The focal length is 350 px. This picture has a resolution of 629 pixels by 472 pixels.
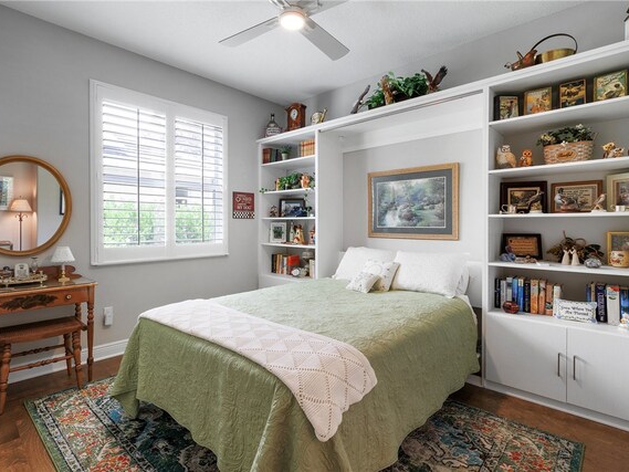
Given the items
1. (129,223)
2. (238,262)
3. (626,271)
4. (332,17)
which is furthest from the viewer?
(238,262)

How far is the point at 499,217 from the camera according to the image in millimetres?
2608

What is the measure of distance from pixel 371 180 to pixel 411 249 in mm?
846

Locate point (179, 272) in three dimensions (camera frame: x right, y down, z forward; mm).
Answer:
(-1412, 381, 3554)

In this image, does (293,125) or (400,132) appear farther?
(293,125)

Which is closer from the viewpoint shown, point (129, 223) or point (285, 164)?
point (129, 223)

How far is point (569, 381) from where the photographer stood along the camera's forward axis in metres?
2.28

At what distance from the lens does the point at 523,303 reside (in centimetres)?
262

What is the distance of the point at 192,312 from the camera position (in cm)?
205

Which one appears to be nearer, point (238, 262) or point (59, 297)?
point (59, 297)

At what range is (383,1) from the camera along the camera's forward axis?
2454mm

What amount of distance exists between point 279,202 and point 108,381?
2685 millimetres

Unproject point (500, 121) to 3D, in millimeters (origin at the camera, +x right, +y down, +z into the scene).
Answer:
(1340, -832, 2551)

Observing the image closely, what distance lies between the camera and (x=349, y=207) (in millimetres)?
3942

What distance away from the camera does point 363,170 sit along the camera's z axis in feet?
12.5

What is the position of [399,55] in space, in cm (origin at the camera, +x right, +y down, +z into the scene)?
(79, -168, 326)

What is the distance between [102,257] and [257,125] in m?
2.33

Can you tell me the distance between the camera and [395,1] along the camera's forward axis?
8.05 feet

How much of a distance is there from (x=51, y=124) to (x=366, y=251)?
294 cm

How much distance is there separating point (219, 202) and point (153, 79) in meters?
1.38

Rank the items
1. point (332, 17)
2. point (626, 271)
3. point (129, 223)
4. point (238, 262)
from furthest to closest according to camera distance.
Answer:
point (238, 262) > point (129, 223) > point (332, 17) > point (626, 271)

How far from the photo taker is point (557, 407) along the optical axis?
2362 millimetres

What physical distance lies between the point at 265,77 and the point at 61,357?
3164mm
